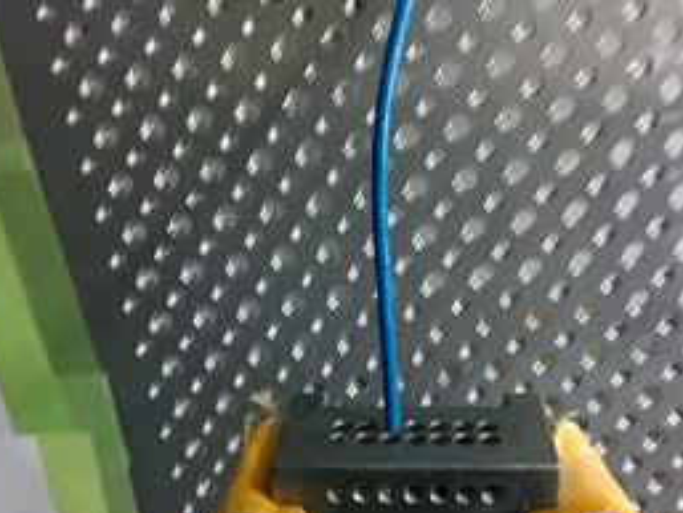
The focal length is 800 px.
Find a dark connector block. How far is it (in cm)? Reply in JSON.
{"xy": [415, 493], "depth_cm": 11.6}
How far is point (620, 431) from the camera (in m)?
0.336
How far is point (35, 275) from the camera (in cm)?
34.5
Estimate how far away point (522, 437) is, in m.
0.120
